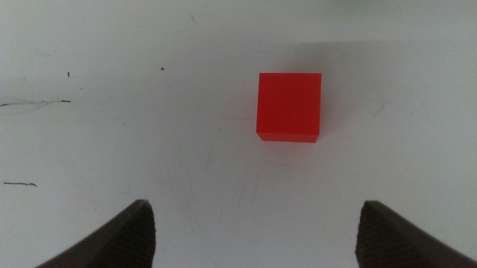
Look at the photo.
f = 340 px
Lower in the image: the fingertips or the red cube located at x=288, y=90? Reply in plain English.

The fingertips are lower in the image.

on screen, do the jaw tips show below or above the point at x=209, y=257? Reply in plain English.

The jaw tips appear above the point at x=209, y=257 in the photo.

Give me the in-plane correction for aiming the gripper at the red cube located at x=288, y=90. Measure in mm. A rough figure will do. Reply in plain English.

33 mm right and 14 mm up in the gripper's own frame.

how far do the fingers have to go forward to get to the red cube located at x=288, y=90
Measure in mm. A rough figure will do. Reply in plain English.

The red cube located at x=288, y=90: 158 mm.

